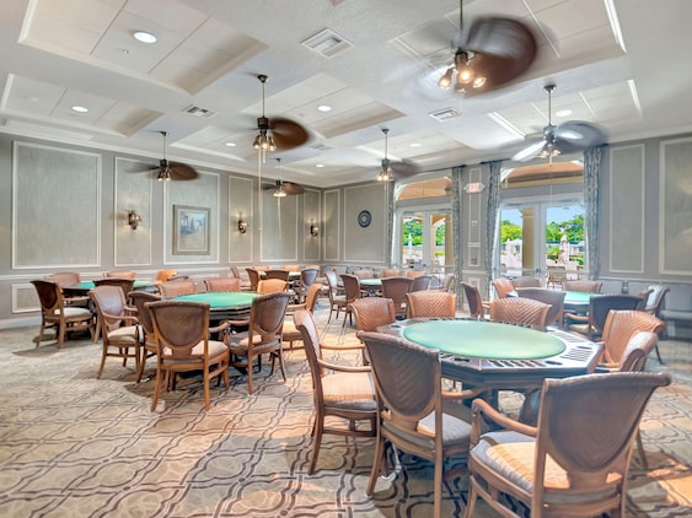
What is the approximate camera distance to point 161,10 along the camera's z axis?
345 cm

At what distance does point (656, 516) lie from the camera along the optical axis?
194 cm

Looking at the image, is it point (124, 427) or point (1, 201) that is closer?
point (124, 427)

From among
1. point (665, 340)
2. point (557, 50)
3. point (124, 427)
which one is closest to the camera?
point (124, 427)

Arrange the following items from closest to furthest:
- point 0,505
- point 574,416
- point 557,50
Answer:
point 574,416 < point 0,505 < point 557,50

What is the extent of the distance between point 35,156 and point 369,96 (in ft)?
19.8

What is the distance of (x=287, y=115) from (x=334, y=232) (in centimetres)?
557

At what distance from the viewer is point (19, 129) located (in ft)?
21.6

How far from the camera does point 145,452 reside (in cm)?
261

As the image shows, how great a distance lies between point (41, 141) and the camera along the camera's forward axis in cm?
690

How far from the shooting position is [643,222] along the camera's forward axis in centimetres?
619

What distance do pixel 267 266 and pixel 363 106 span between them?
5.52 m

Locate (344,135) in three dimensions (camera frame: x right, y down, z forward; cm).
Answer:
(-1, -213, 660)

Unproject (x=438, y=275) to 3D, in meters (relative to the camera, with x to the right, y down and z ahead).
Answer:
(2.23, 0.40, 9.18)

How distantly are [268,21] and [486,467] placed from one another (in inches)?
142

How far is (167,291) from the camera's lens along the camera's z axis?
4800mm

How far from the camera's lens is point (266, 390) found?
376 centimetres

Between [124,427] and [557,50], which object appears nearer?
[124,427]

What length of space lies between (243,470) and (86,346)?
169 inches

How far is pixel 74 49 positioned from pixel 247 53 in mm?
1813

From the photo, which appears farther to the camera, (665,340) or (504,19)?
(665,340)

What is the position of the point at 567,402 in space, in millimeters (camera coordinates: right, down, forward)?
(748, 483, 1274)

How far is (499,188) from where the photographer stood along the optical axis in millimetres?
7847
